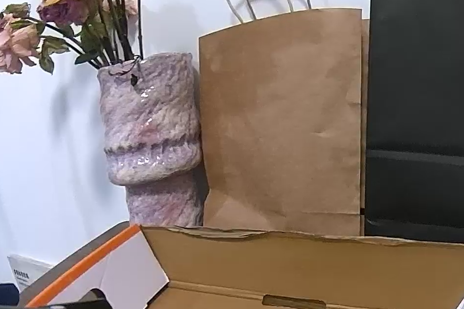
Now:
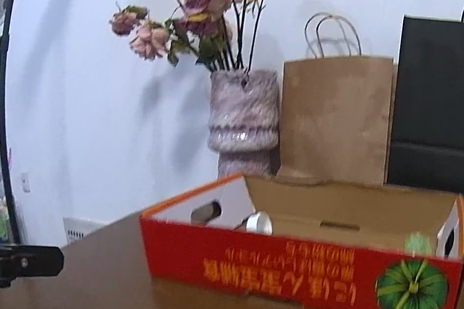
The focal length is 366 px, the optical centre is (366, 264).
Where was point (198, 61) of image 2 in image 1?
[79, 59]
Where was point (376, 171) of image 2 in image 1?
[349, 192]
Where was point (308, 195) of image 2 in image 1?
[238, 255]
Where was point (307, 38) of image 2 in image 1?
[230, 0]
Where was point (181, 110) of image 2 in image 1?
[91, 122]
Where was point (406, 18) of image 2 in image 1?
out of view
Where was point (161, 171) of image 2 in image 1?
[83, 200]
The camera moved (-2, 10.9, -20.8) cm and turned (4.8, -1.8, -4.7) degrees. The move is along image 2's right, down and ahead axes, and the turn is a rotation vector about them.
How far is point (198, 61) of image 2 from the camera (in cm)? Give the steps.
Match in image 1: (79, 59)
Lens distortion: too large to triangulate
Depth by eye ≈ 52.0 cm
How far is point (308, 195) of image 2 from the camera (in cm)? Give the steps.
Match in image 1: (238, 255)
Lens distortion: too large to triangulate
Depth by eye ≈ 52.1 cm
